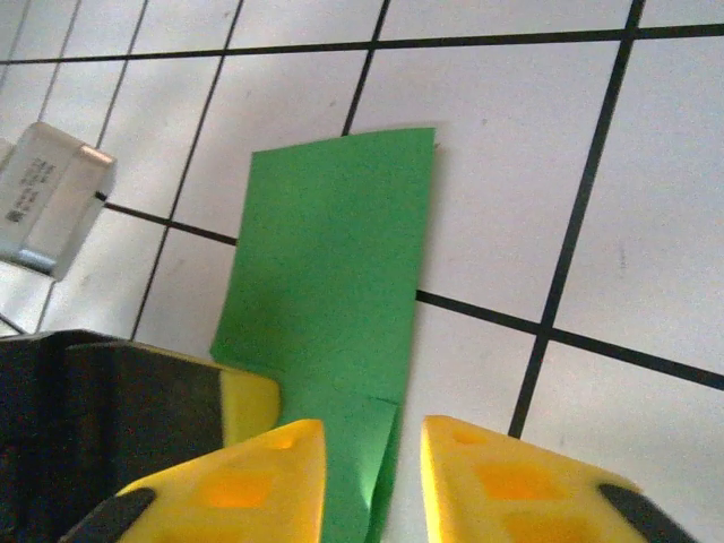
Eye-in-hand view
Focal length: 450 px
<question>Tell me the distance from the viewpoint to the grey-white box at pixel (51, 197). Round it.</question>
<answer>It's about 13cm away.</answer>
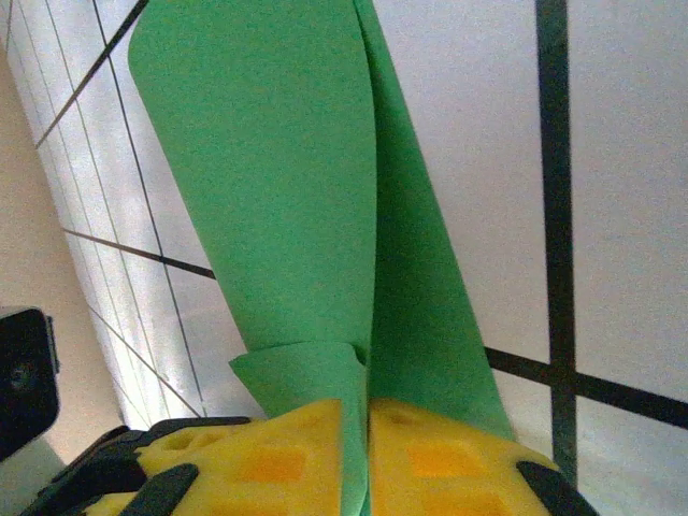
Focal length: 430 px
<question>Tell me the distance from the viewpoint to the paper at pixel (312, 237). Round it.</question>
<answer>It's about 11cm away.</answer>
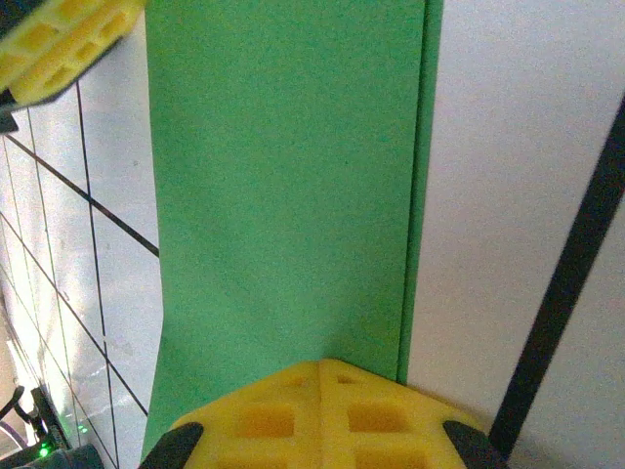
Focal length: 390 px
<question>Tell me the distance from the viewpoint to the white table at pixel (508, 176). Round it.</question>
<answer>It's about 5cm away.</answer>
